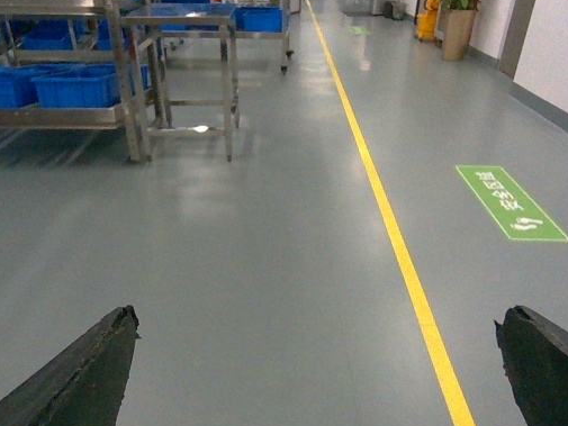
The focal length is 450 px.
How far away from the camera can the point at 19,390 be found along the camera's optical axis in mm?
71

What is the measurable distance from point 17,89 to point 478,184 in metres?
2.453

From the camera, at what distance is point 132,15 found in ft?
7.395

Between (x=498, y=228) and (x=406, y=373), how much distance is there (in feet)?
3.307

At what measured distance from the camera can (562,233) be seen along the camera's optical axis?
2.015 metres

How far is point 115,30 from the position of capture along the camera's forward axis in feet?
7.161

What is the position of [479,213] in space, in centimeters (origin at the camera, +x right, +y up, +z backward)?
(92.0, 0.0, -214.7)

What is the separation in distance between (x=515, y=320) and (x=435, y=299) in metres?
1.607

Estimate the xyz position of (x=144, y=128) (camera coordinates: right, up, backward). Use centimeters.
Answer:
(-77.8, 47.1, -250.6)

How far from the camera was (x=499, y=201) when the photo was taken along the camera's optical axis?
7.361 feet

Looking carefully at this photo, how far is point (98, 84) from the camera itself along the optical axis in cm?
223.1

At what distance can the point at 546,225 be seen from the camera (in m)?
2.070

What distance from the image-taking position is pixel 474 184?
2401 millimetres

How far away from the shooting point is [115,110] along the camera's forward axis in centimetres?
231.2

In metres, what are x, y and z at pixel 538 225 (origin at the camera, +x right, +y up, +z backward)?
(1.150, -0.056, -2.067)

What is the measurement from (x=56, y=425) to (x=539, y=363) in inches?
3.42
